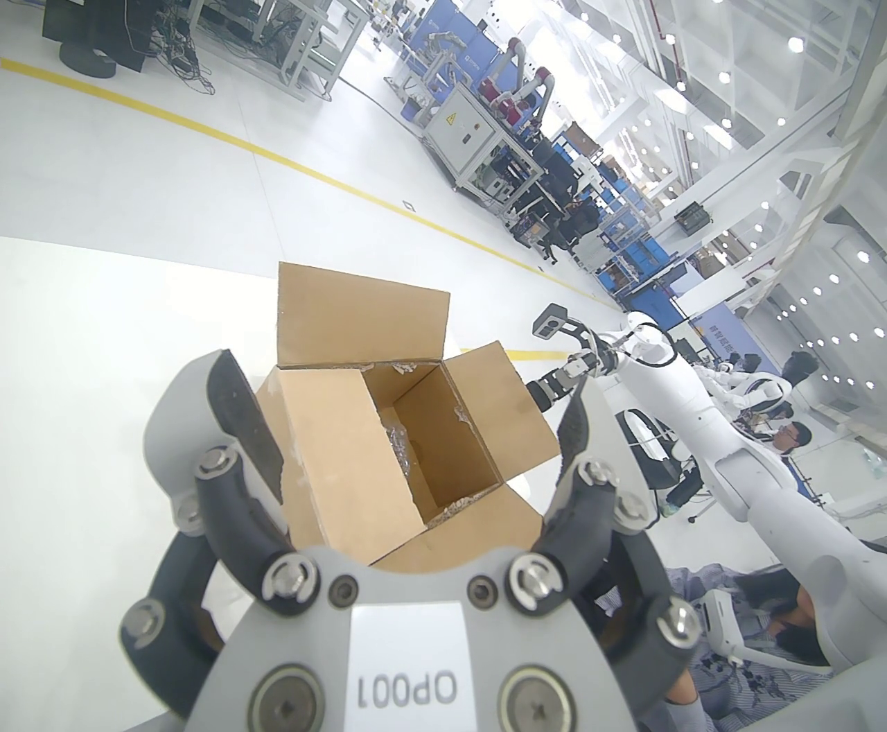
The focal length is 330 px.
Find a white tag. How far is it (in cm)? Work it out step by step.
Location: (411, 679)
Edges: (348, 666), (470, 666)
Size in pixels = 470 - 348 = 122 px
Physical size: about 1.9 cm
Distance from the camera = focal length * physical size / size in pixels = 330 * 1.9 / 122 = 5.1 cm
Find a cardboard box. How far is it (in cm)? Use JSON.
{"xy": [362, 364], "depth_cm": 46.8}
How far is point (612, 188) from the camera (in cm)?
648.8
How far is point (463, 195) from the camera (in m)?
4.79
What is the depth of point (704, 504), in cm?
392.1
